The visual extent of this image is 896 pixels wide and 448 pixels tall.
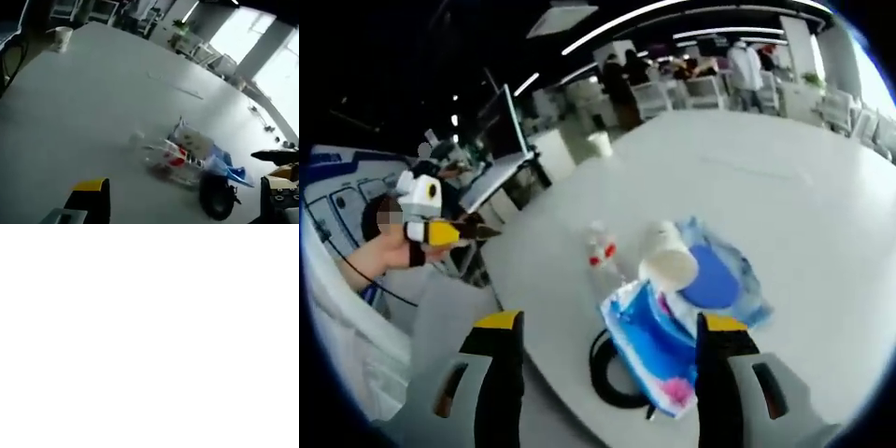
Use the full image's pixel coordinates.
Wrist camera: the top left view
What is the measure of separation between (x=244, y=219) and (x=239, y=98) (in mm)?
1181

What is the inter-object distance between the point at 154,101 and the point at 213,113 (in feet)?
1.021

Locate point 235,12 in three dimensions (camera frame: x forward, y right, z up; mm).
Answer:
(3283, 2555, 3385)

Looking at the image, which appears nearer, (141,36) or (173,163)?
(173,163)

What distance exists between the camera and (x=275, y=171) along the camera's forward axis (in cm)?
15.3

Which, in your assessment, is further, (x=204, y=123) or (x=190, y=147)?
(x=204, y=123)

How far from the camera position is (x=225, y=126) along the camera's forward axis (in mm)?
586

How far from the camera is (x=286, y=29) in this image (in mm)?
1656

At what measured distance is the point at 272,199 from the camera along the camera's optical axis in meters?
0.049

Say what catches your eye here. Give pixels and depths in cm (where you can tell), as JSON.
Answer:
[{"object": "clear plastic bottle", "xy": [157, 152]}, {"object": "large white table", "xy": [85, 107], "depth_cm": 32.8}, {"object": "white paper cup", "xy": [62, 37]}, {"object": "black coiled cable", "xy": [217, 197]}]

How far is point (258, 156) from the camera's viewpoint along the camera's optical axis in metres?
0.252

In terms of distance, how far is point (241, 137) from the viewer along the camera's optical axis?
57.6 cm

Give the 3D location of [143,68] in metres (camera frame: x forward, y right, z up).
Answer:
(0.623, -0.032, 0.190)

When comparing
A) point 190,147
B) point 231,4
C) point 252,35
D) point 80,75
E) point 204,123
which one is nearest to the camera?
point 190,147

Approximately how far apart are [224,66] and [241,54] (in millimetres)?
1336

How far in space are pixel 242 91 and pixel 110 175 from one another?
2.561m

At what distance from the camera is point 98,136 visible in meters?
0.290

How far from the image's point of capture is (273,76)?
78.27 inches
